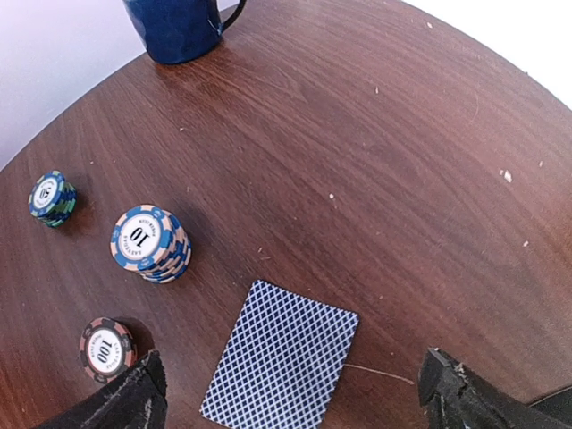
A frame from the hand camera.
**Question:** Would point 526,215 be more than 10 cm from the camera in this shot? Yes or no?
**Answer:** Yes.

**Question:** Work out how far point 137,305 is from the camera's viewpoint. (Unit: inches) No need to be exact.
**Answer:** About 7 in.

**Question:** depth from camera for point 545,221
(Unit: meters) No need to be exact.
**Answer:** About 0.17 m.

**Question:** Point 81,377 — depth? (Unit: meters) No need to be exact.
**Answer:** About 0.14 m.

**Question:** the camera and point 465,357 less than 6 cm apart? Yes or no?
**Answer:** No.

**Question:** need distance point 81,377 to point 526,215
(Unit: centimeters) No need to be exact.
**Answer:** About 33 cm.

